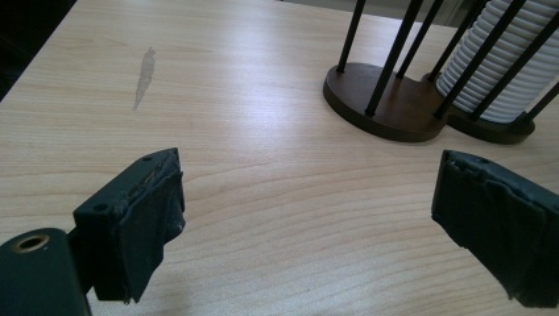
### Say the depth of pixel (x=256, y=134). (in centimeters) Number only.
19.0

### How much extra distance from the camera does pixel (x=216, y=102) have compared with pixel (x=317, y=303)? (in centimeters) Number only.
9.0

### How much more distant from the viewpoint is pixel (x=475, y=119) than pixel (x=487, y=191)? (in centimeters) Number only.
16.6

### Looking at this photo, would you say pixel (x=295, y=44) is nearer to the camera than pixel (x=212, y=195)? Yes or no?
no

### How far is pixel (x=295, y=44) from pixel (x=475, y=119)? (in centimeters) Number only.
19.2

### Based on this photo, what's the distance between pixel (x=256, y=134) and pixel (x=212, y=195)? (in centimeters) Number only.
5.8

